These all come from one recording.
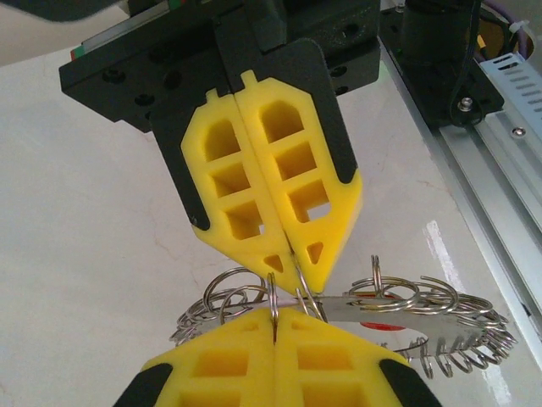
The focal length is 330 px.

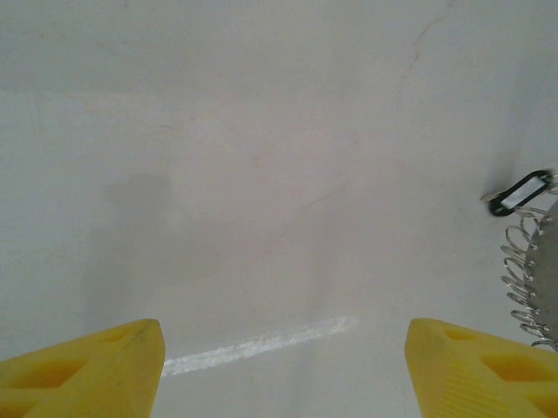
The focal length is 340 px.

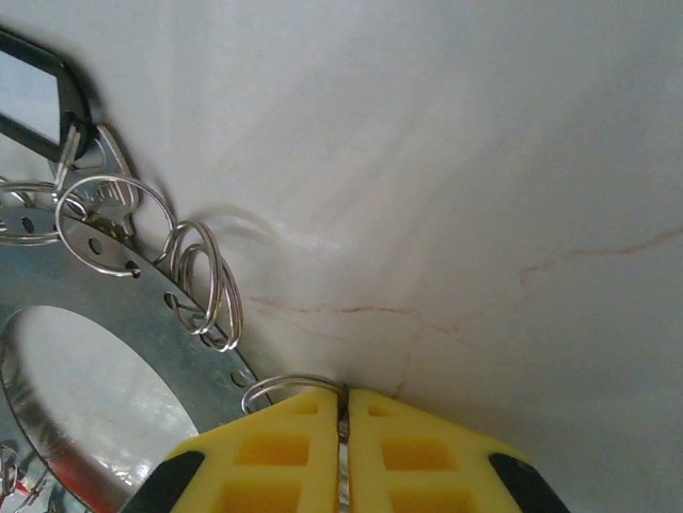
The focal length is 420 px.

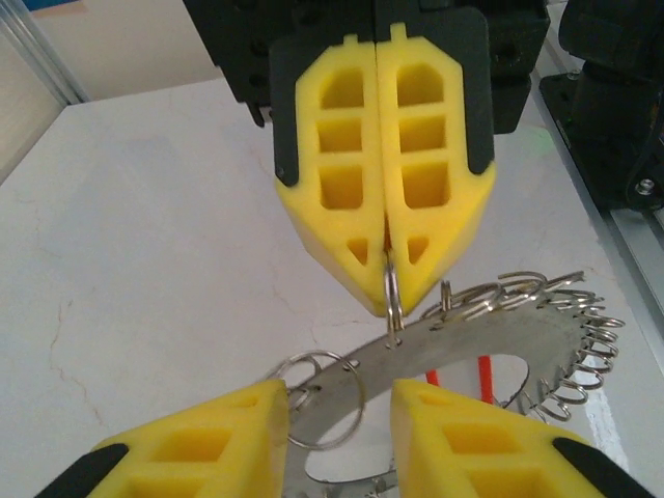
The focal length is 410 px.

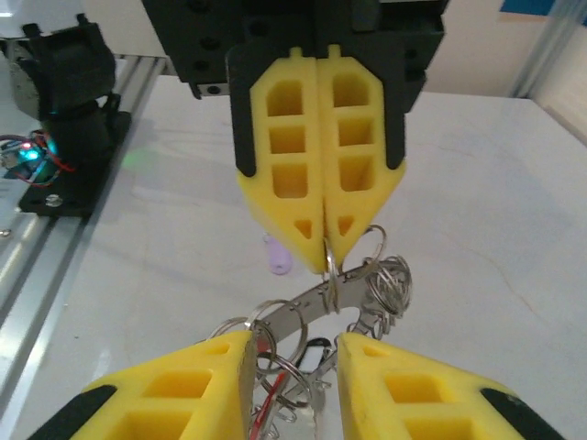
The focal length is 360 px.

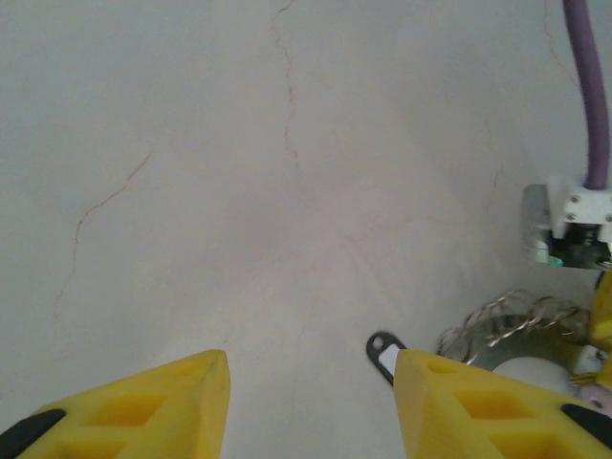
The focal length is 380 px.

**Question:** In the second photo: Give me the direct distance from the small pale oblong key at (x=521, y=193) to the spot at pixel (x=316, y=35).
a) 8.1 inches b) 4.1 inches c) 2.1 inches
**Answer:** a

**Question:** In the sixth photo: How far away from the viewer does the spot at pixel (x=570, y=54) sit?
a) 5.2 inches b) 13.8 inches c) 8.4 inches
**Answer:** b

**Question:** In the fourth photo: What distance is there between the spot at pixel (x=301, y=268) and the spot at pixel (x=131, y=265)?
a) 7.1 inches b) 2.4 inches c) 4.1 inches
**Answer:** a

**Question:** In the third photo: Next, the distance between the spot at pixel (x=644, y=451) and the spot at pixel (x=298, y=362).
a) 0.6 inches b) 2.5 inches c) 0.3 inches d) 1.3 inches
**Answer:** b

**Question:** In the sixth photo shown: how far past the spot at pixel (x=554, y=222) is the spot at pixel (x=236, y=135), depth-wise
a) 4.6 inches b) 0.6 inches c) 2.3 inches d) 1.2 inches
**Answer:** a

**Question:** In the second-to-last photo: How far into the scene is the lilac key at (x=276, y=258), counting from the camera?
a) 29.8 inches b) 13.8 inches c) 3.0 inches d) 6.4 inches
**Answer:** b

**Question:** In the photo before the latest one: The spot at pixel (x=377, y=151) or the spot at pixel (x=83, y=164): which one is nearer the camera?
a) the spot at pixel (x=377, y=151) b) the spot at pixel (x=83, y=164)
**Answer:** a

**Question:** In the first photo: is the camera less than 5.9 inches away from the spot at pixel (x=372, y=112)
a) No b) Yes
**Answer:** a

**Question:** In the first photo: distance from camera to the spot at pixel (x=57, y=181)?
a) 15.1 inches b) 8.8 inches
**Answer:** a

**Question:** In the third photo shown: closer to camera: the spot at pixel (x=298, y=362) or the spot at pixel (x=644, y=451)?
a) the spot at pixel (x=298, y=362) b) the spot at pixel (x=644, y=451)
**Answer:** b

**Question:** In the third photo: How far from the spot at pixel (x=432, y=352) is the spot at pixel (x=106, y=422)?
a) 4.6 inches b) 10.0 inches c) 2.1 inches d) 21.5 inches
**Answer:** a

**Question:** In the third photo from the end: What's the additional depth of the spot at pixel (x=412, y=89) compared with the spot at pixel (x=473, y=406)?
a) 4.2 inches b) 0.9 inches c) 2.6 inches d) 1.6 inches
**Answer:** b

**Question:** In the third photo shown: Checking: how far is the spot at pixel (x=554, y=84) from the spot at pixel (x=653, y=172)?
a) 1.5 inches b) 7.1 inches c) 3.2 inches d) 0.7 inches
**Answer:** d

